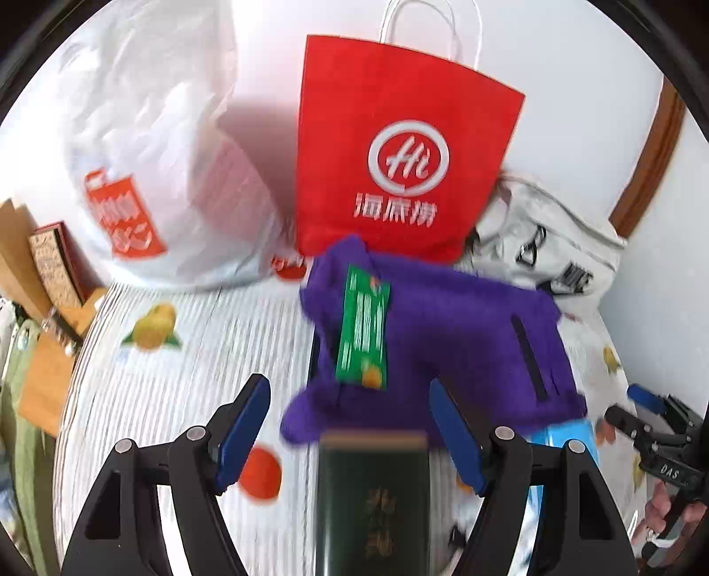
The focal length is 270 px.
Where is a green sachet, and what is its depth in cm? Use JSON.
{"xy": [364, 332], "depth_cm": 26.8}
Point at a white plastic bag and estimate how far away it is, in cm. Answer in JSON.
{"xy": [146, 168], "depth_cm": 14.0}
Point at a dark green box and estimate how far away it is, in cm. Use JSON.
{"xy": [375, 500], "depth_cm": 14.5}
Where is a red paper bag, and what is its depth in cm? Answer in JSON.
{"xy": [399, 150], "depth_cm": 23.6}
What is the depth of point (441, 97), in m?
0.188
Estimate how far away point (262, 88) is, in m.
0.250
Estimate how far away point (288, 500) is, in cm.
18.4
